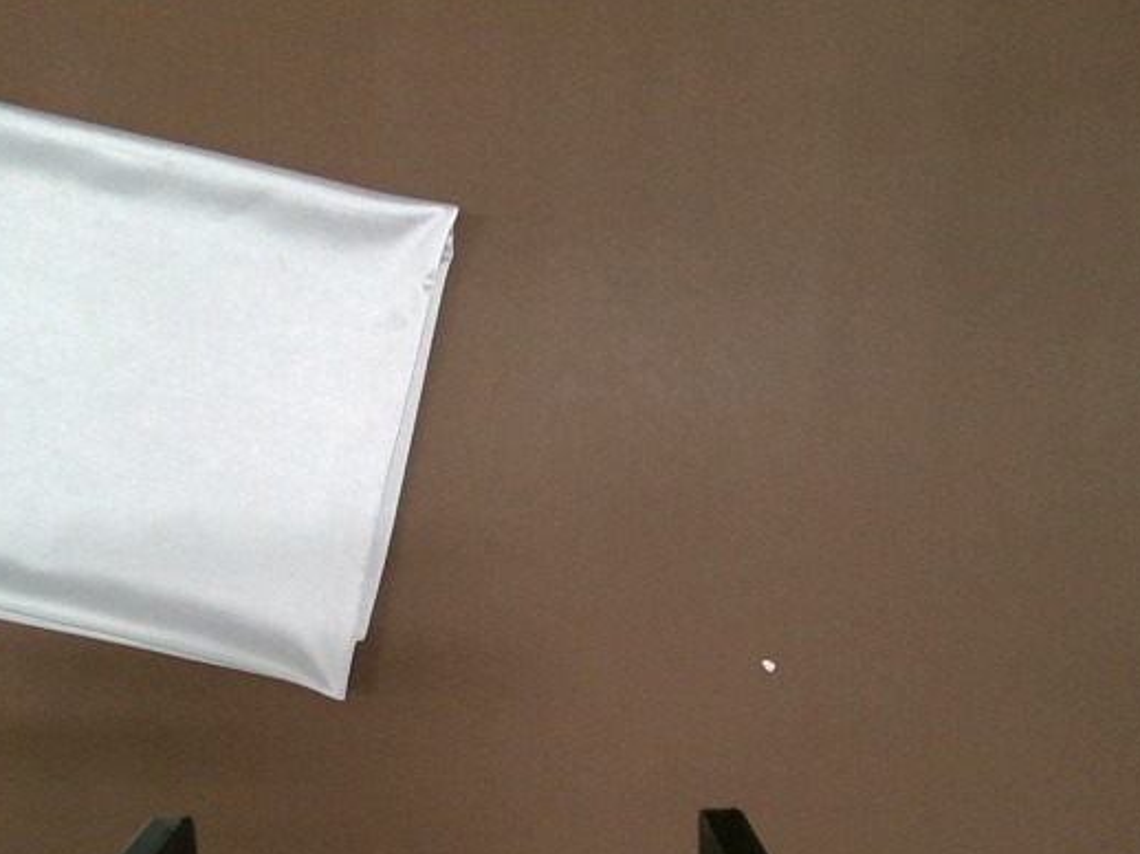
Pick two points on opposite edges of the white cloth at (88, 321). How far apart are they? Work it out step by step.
Real span ≈ 34.8 cm
Edge pixels: (20, 619), (131, 135)
Span in pixels = √((131 - 20)² + (619 - 135)²) = 497 px
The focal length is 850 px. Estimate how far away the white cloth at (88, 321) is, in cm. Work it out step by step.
Depth = focal length · real span / span in pixels = 850 · 34.8 / 497 = 59.5 cm
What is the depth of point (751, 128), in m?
0.583
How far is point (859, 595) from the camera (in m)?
0.608
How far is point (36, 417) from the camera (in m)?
0.593
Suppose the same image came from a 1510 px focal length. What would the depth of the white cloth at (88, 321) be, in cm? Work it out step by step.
Depth = focal length · real span / span in pixels = 1510 · 34.8 / 497 = 105.7 cm
